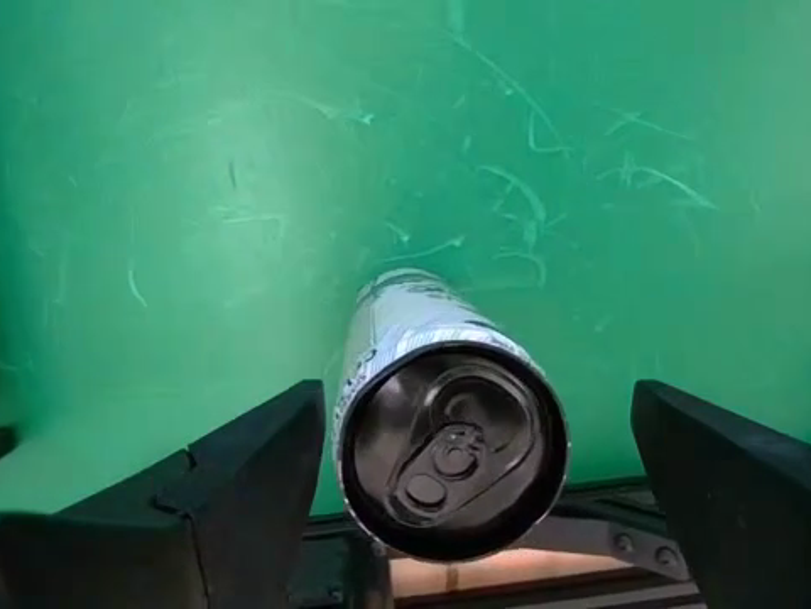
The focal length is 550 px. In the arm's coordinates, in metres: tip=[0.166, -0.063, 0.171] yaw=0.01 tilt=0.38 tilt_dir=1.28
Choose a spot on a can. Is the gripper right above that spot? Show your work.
Can: at (451, 445)
Going straight down, the gripper lands at: (455, 386)
Error right in the image ≈ -0.001 m
Error up in the image ≈ -0.015 m
Image right, in the arm's axes = (cos(yaw), sin(yaw)) = (cos(0.01), sin(0.01)) = (1.000, 0.010)
Image up, in the arm's axes = (-sin(yaw), cos(yaw)) = (-0.010, 1.000)
Move = error right × image right + error up × image up = -0.001 × (1.000, 0.010) + (-0.015) × (-0.010, 1.000) = (-0.001, -0.015) m
New position = tip + move = (0.166, -0.063) + (-0.001, -0.015) = (0.165, -0.078) m
Distance to move = √((-0.001)² + (-0.015)²) = 0.015 m
Lined up (within 0.02 m)? 0.015 < 0.02, so yes
